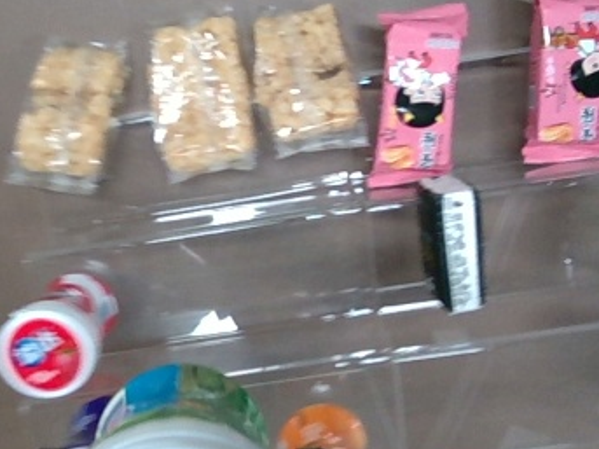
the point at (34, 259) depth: 53 centimeters.
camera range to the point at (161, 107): 48 centimeters.
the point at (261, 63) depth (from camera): 48 centimeters.
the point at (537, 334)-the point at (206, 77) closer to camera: The point at (206, 77).
